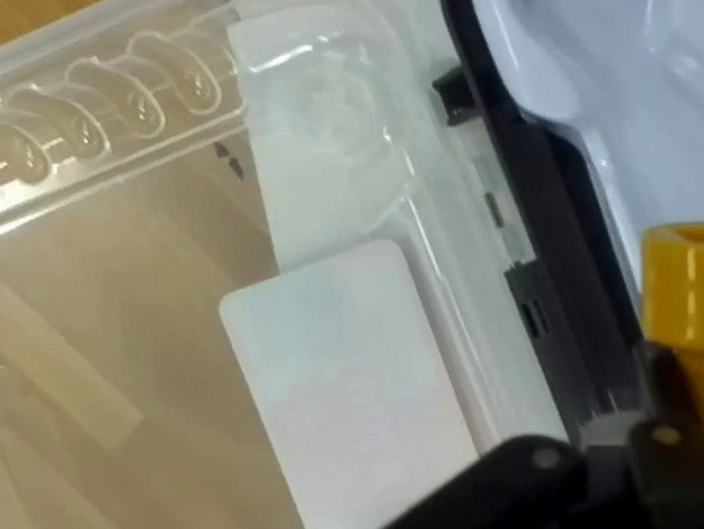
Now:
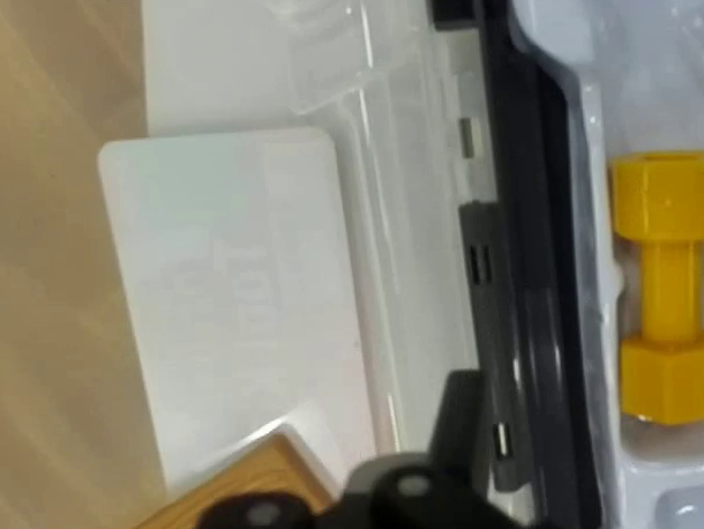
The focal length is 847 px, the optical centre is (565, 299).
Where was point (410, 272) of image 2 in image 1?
[491, 345]
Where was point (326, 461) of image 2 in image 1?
out of view
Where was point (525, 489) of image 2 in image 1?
hidden
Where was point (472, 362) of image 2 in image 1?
[566, 415]
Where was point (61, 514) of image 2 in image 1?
out of view
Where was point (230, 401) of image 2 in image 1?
[366, 498]
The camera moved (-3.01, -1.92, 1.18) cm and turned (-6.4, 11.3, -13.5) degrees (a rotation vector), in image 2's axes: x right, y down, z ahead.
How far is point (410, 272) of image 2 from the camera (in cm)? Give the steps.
Match in image 1: (491, 345)
Lens distortion: small
Corrected for the turn = (491, 345) rotated by (6.4, -11.3, 13.5) degrees = (321, 211)
Shift in x = 321 - 410 = -89 px
Pixels from centre = 321 - 565 = -244 px
Depth = (focal length * move right - pixels from centre * move ahead) / shift = (847 * (-3.01) - (-244) * 1.18) / (-89) = (-2549.47 - (-287.92)) / (-89) = -2261.55 / (-89) = 25.4 cm
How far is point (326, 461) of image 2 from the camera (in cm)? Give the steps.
Match in image 1: out of view, so can't triangulate
Depth ~ 26.9 cm
